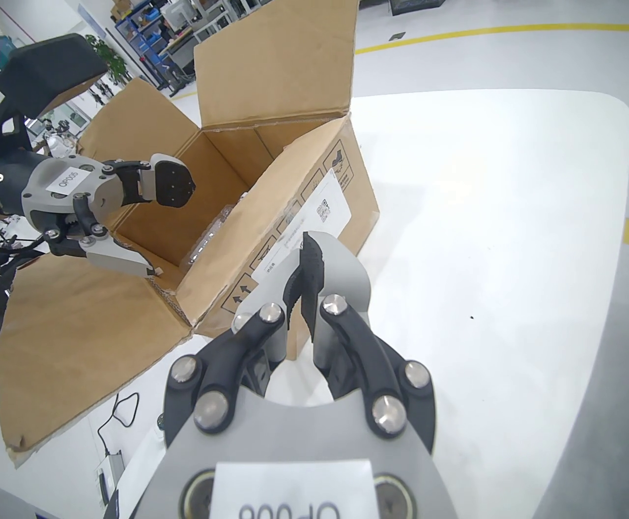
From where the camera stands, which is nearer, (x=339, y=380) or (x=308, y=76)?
(x=339, y=380)

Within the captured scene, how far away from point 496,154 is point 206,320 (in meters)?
0.41

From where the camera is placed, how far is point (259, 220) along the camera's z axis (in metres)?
0.21

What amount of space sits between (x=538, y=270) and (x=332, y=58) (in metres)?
0.29

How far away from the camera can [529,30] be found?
49.69 inches

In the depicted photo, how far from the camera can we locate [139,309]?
19.4 cm

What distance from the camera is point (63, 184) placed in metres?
0.18

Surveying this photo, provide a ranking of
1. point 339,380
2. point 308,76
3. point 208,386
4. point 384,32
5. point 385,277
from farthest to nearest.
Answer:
point 384,32, point 385,277, point 308,76, point 339,380, point 208,386

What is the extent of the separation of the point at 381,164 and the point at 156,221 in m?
0.40

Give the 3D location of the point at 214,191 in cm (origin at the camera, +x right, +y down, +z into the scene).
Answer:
(-17.9, -11.5, 46.8)

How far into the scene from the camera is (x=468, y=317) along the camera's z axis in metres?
0.23

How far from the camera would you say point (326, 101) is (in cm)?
23.7

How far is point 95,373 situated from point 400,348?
263 millimetres

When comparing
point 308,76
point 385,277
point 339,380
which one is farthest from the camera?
point 385,277

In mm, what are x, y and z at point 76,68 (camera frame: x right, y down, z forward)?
(-153, -123, 144)

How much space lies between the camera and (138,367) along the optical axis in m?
0.16

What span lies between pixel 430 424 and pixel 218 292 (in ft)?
0.54

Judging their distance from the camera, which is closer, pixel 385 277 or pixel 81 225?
pixel 81 225

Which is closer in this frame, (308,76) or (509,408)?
(509,408)

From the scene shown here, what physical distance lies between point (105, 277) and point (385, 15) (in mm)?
3331

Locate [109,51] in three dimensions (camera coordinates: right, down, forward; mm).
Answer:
(-3917, -4008, 4357)

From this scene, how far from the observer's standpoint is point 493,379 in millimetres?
199

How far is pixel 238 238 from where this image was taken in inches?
8.68
